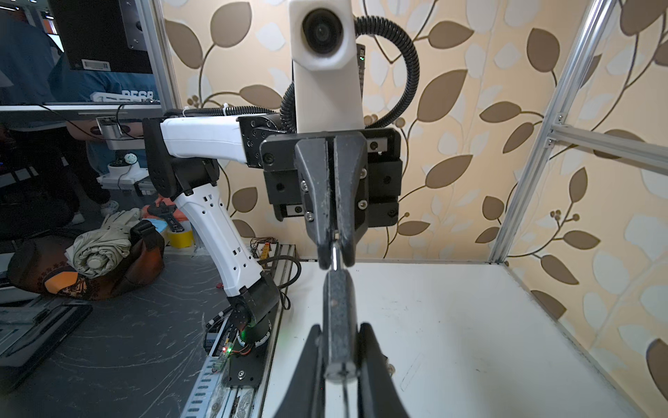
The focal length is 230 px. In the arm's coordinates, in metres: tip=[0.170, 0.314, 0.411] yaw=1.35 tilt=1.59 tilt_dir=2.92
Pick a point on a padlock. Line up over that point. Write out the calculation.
Padlock: at (339, 318)
Spot straight below the gripper: (340, 336)
Gap right in the picture ≈ -0.002 m
Gap up in the picture ≈ -0.009 m (measured parallel to the ground, though from here the point appears above the landing spot)
Picture right, in the arm's axes = (cos(yaw), sin(yaw)) = (cos(1.35), sin(1.35)) = (0.219, 0.976)
Picture up, in the arm's axes = (-sin(yaw), cos(yaw)) = (-0.976, 0.219)
Move = gap right × picture right + gap up × picture up = -0.002 × (0.219, 0.976) + (-0.009) × (-0.976, 0.219) = (0.008, -0.004) m
Goal = tip + move = (0.170, 0.314) + (0.008, -0.004) = (0.178, 0.310) m
Length of the move = √(0.008² + (-0.004)²) = 0.009 m
Already lined up (within 0.02 m)? 0.009 < 0.02, so yes
